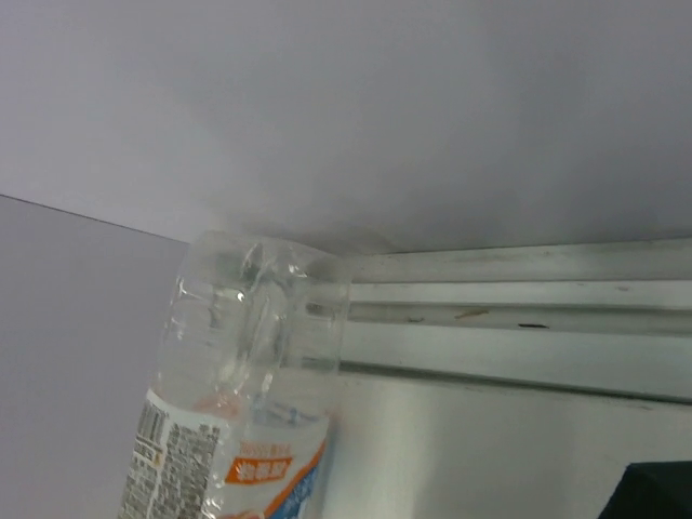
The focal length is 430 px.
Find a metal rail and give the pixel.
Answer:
(519, 297)

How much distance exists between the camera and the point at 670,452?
0.130 meters

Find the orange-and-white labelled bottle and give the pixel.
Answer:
(243, 411)
